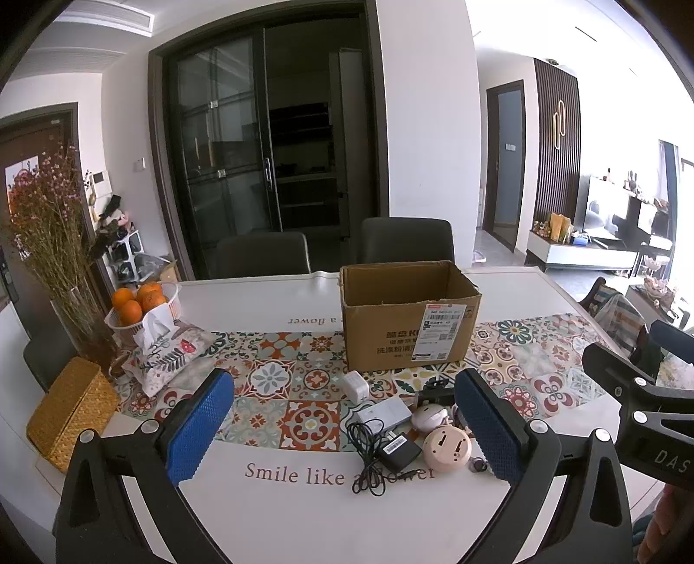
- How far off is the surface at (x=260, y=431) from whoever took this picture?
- 384mm
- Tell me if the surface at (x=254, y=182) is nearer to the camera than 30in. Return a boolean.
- False
